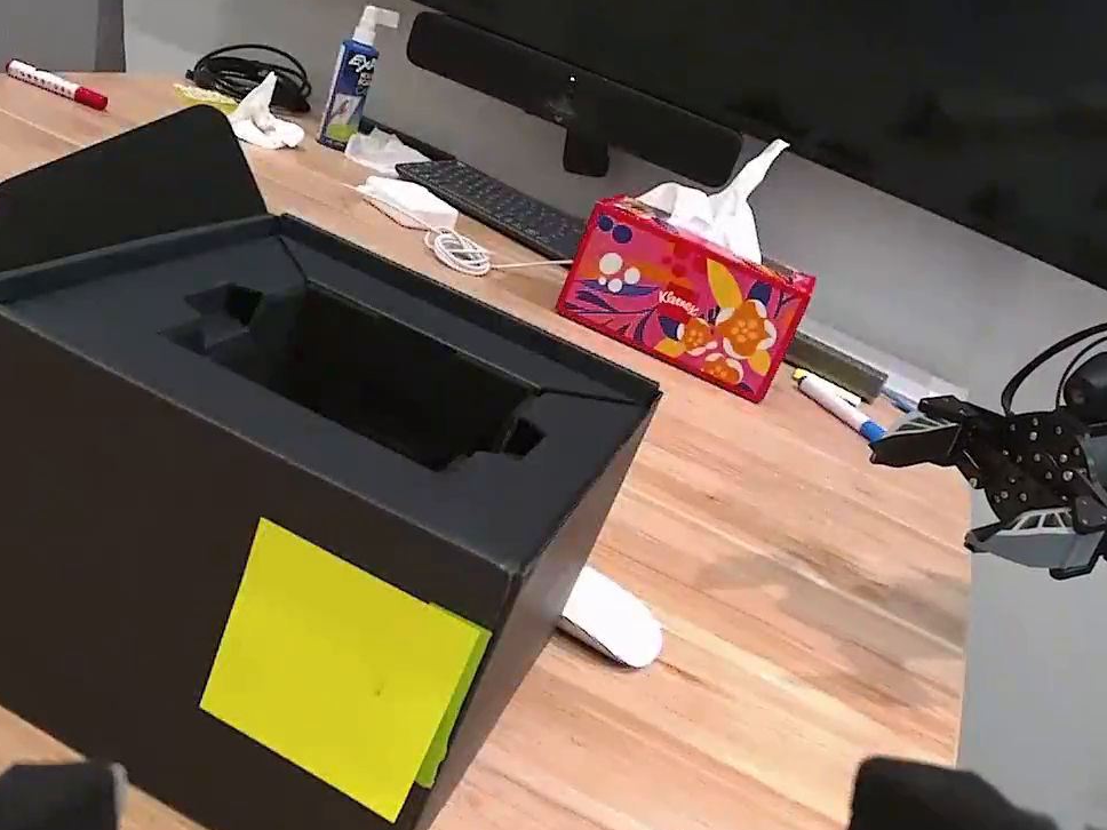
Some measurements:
distance from the box at [94, 532] to the yellow-green sticky note at [341, 683] is roughly 10 centimetres
The real width of the yellow-green sticky note at [341, 683] is roughly 8 centimetres.
